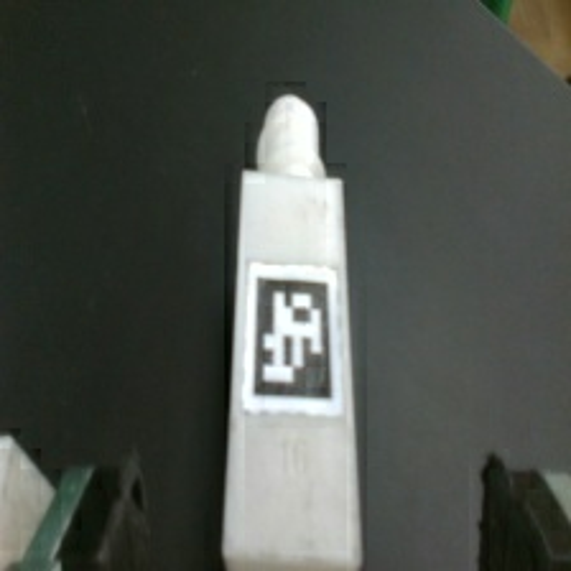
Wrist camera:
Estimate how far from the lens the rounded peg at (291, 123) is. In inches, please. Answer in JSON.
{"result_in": 5.4}

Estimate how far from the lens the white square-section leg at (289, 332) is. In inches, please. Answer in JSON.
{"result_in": 4.1}

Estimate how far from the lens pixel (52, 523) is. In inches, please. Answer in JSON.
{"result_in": 2.7}

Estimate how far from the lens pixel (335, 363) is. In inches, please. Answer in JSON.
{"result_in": 4.0}

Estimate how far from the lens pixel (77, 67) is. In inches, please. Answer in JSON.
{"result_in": 6.9}

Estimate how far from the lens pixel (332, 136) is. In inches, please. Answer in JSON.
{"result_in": 6.7}

